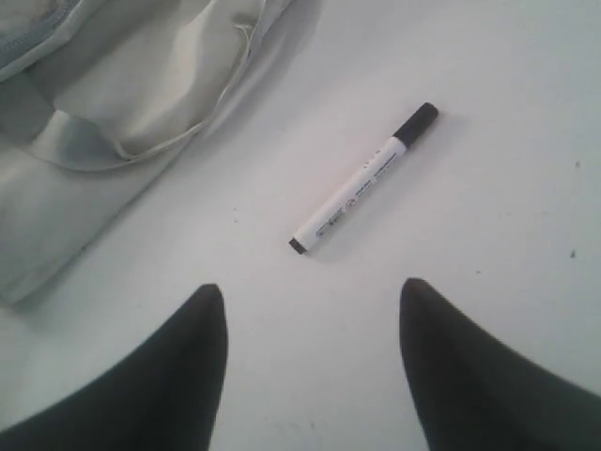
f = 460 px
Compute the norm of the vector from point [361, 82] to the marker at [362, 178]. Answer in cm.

Straight-line distance, point [361, 82] to the marker at [362, 178]: 8.5 cm.

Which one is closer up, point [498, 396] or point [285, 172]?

When point [498, 396] and point [285, 172] are compared by distance to the camera, the closer is point [498, 396].

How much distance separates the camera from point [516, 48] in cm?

Point [516, 48] is at a depth of 33.0 cm.

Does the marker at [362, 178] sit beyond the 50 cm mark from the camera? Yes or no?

no

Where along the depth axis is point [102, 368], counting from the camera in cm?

Point [102, 368] is at a depth of 32.5 cm.

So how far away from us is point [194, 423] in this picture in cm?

Point [194, 423] lies at roughly 9.3 cm from the camera.

